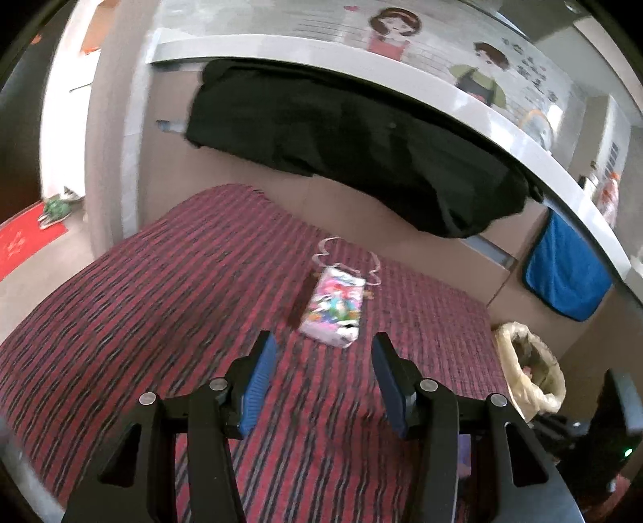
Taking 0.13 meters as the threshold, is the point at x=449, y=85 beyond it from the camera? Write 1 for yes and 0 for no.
1
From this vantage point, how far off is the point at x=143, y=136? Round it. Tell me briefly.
Roughly 0.44 meters from the viewpoint.
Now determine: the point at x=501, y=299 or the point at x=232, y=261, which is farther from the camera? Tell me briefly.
The point at x=501, y=299 is more distant.
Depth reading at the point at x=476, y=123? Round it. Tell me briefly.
It's roughly 0.28 meters from the lens.
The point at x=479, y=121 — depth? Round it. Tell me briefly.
Close to 0.27 meters.
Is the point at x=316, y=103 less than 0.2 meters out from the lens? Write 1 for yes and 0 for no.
0
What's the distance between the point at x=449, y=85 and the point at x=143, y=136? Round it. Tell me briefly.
My estimate is 0.69 meters.
